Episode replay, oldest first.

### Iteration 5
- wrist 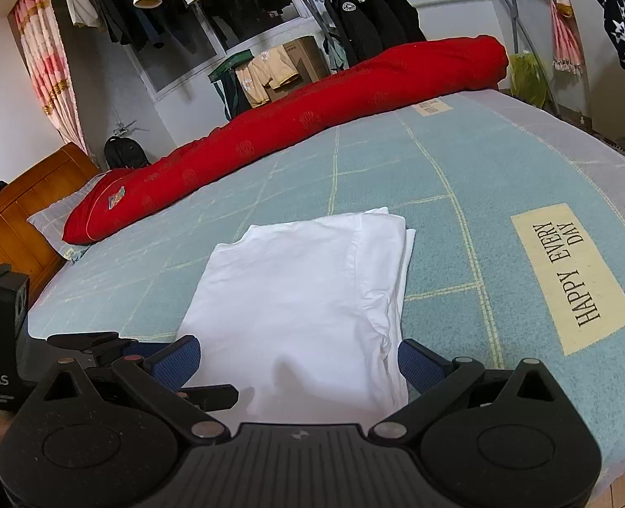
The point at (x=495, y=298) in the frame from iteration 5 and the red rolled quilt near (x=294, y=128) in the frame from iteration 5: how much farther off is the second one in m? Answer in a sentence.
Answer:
The red rolled quilt near (x=294, y=128) in the frame from iteration 5 is more remote from the camera than the point at (x=495, y=298) in the frame from iteration 5 by 0.598 m.
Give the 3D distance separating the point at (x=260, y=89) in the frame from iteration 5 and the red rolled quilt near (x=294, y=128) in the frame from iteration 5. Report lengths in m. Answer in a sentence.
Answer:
Between the point at (x=260, y=89) in the frame from iteration 5 and the red rolled quilt near (x=294, y=128) in the frame from iteration 5, the distance is 1.239 m.

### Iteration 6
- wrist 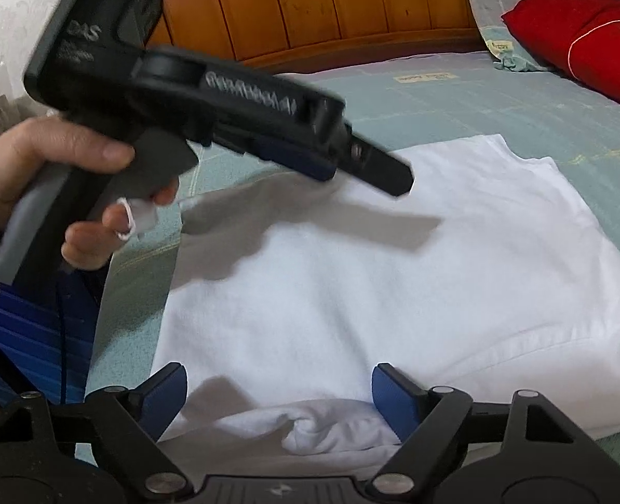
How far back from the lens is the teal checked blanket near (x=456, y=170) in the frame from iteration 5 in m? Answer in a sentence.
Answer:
The camera is separated from the teal checked blanket near (x=456, y=170) in the frame from iteration 5 by 0.402 m.
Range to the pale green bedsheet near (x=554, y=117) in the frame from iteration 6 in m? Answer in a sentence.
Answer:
The camera is separated from the pale green bedsheet near (x=554, y=117) in the frame from iteration 6 by 0.429 m.
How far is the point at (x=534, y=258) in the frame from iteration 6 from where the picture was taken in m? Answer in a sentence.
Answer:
From the look of it, the point at (x=534, y=258) in the frame from iteration 6 is 0.195 m from the camera.
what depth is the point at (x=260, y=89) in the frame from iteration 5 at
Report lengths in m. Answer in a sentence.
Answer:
The point at (x=260, y=89) in the frame from iteration 5 lies at roughly 1.787 m from the camera.
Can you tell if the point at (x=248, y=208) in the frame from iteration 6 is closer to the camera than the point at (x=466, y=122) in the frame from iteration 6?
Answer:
Yes
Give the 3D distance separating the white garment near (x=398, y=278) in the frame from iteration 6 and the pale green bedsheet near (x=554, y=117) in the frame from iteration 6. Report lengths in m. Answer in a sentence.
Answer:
The distance separating the white garment near (x=398, y=278) in the frame from iteration 6 and the pale green bedsheet near (x=554, y=117) in the frame from iteration 6 is roughly 0.419 m.
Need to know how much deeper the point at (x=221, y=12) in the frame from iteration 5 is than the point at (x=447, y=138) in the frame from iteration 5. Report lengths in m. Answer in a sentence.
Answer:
The difference in camera distance, the point at (x=221, y=12) in the frame from iteration 5 minus the point at (x=447, y=138) in the frame from iteration 5, is 1.375 m.
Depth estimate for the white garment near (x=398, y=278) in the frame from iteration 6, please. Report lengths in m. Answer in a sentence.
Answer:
The distance between the lens and the white garment near (x=398, y=278) in the frame from iteration 6 is 0.201 m.
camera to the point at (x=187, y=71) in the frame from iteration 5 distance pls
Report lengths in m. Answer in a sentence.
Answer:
The point at (x=187, y=71) in the frame from iteration 5 has a depth from the camera of 2.181 m.
